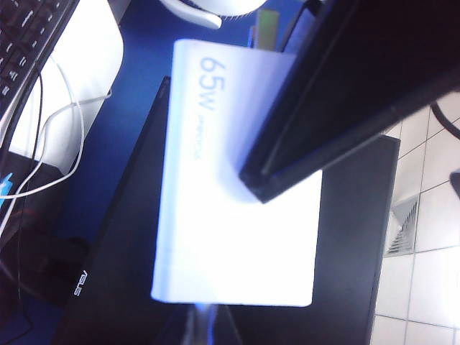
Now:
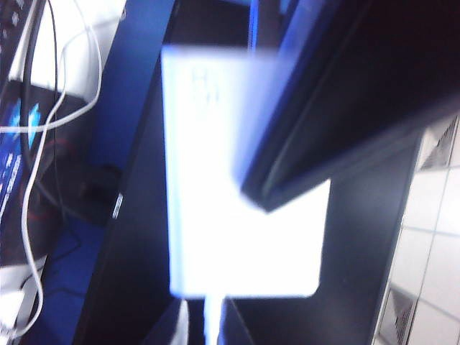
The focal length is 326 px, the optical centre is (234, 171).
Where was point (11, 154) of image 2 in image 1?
out of view
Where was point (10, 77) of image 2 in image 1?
out of view
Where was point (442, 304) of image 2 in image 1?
out of view
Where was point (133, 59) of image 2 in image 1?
[114, 134]
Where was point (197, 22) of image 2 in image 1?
hidden
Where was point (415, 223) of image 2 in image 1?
[388, 310]
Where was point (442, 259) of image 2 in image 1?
out of view
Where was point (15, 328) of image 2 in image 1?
out of view
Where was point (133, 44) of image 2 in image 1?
[116, 122]
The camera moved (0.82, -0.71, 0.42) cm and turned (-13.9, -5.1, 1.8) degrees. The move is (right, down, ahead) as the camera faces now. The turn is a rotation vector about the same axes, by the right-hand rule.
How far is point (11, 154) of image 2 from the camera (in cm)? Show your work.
Same point in image 1: out of view, so can't triangulate
Depth ≈ 40.2 cm
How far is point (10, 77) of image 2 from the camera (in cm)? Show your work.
Same point in image 1: out of view, so can't triangulate
Depth ≈ 36.9 cm
